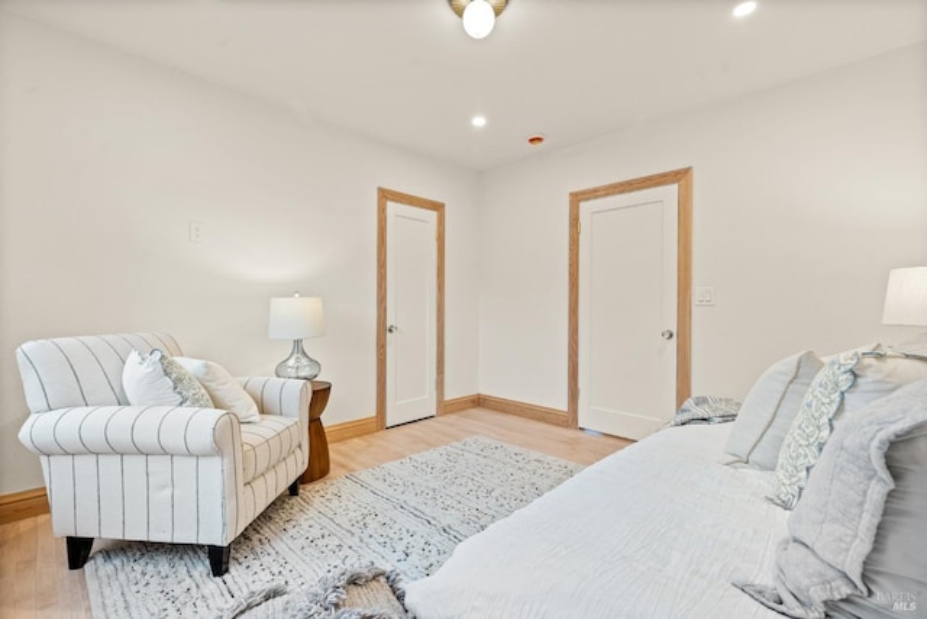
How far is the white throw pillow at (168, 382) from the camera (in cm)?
168.8
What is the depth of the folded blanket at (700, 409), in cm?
200.6
